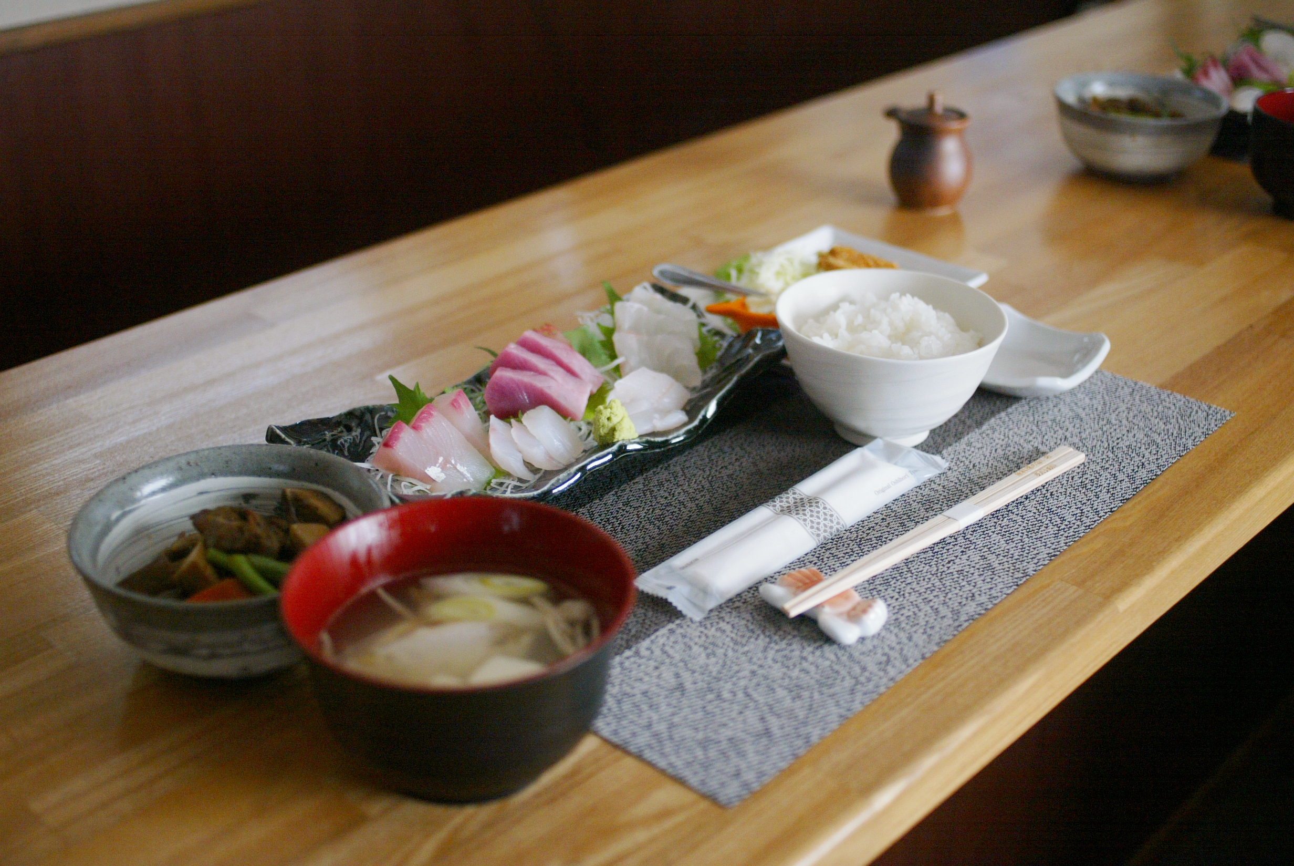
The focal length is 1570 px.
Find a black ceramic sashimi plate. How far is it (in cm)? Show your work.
Location: (595, 461)
Edges: (269, 442), (782, 356)
Size in pixels = sqrt((782 - 269)^2 + (442 - 356)^2) = 520 px
True size: about 24.3 cm
Depth = focal length * true size / size in pixels = 1570 * 24.3 / 520 = 73.4 cm
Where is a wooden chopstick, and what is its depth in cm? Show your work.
Location: (940, 528)
Edges: (784, 611), (1082, 453)
Size in pixels = sqrt((1082 - 784)^2 + (611 - 453)^2) = 337 px
True size: about 14.6 cm
Depth = focal length * true size / size in pixels = 1570 * 14.6 / 337 = 68.0 cm
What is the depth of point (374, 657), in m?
0.555
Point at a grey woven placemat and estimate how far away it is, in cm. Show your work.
Location: (930, 596)
Edges: (594, 725), (1174, 394)
Size in pixels = sqrt((1174 - 594)^2 + (725 - 394)^2) = 668 px
True size: about 28.6 cm
Depth = focal length * true size / size in pixels = 1570 * 28.6 / 668 = 67.2 cm
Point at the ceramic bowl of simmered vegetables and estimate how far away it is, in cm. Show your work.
Location: (212, 552)
Edges: (101, 611), (360, 468)
Size in pixels = sqrt((360 - 101)^2 + (611 - 468)^2) = 296 px
True size: about 11.5 cm
Depth = focal length * true size / size in pixels = 1570 * 11.5 / 296 = 61.0 cm
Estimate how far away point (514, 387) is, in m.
0.732
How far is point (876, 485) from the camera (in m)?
0.704
